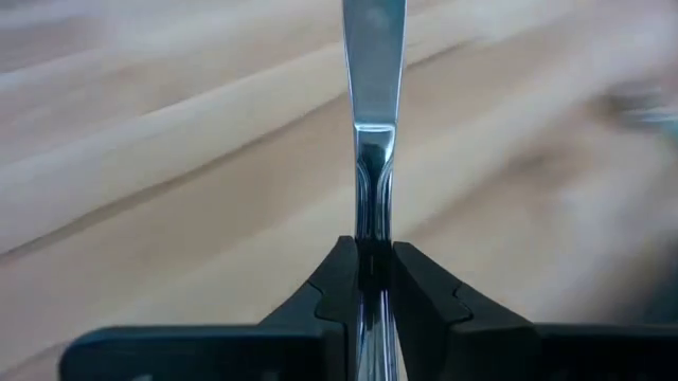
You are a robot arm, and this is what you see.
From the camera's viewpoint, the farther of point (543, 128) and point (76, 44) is point (543, 128).
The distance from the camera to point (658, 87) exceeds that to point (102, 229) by 16.0 centimetres.
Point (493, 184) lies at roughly 25.5 centimetres from the camera.
